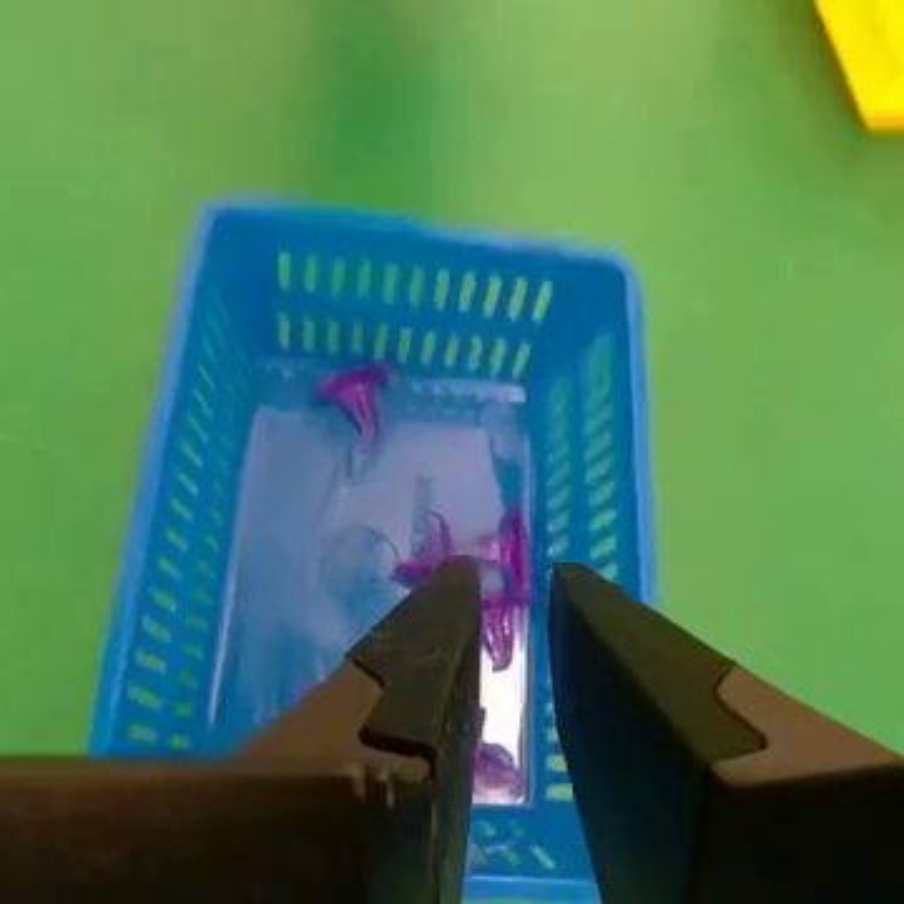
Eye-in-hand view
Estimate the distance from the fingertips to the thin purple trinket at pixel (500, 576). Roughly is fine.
About 12 centimetres
